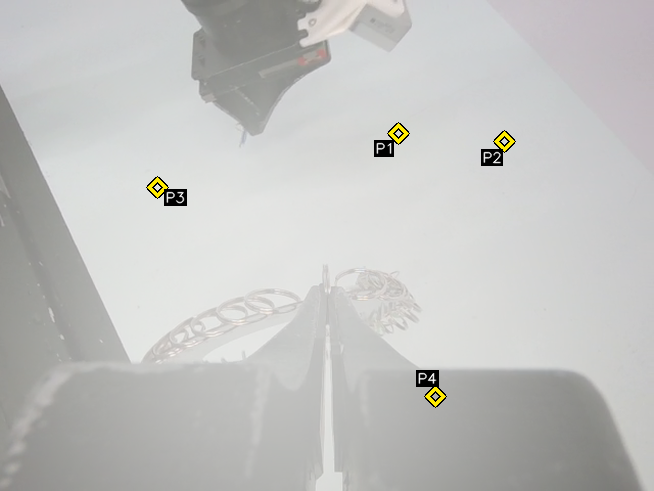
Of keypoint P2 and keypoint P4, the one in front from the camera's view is keypoint P4.
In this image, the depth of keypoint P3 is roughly 438 millimetres.
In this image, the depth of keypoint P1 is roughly 521 millimetres.
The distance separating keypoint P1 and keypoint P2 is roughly 151 millimetres.
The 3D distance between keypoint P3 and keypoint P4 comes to 459 millimetres.
